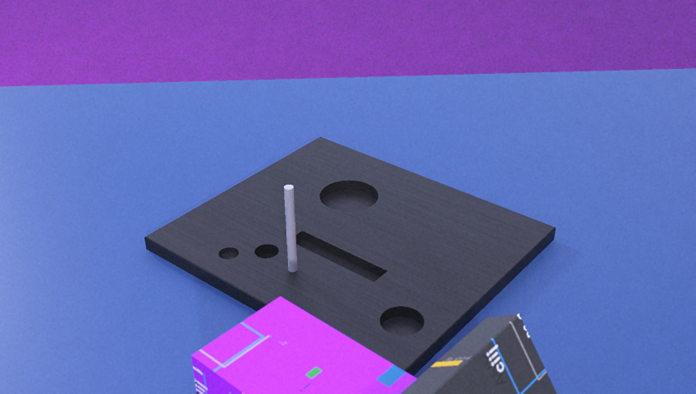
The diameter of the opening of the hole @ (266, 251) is 0.013 m.
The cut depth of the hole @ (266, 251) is 0.006 m.
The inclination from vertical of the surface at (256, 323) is 90 degrees.
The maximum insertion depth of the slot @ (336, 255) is 0.006 m.
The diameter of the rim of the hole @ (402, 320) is 0.021 m.
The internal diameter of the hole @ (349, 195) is 0.034 m.
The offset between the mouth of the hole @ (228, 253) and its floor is 0.003 m.
